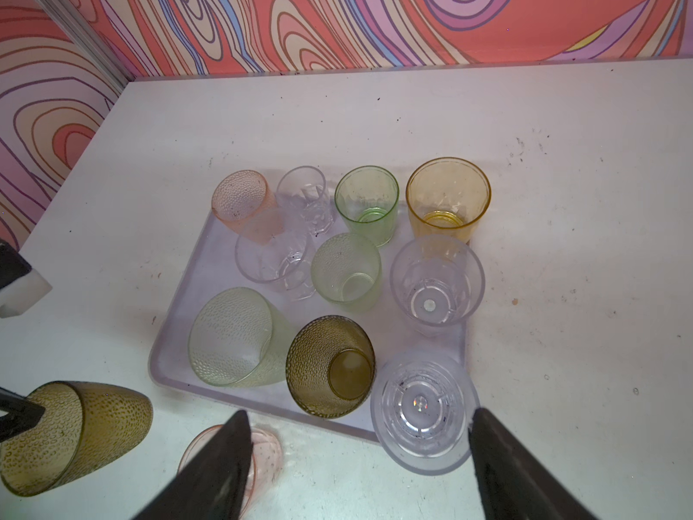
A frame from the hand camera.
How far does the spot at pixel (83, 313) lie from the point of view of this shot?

44.6 centimeters

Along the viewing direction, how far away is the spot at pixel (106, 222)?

51.3 centimeters

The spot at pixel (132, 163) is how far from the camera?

56.4 centimeters

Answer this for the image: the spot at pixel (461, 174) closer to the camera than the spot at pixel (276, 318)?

no

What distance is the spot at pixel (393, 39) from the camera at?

51.1 centimeters

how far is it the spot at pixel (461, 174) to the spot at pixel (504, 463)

29.0 centimeters

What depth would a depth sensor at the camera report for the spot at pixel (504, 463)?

7.1 centimeters

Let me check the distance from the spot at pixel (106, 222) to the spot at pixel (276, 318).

44.4 centimeters

